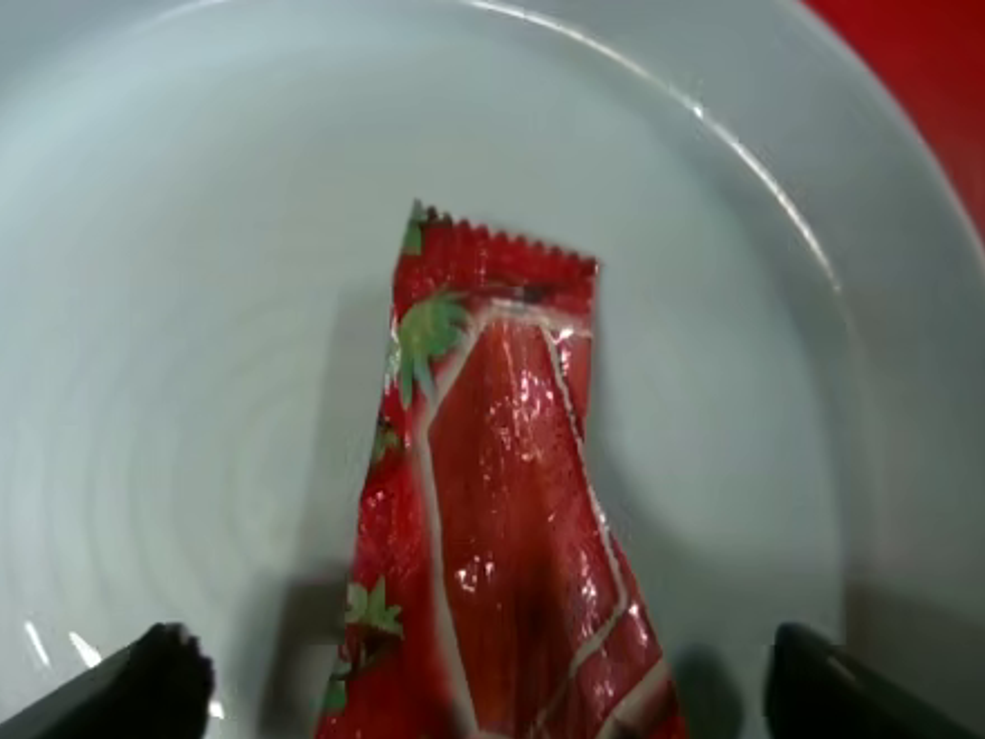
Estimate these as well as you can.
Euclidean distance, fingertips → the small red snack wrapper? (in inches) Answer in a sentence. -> That's about 0.3 inches.
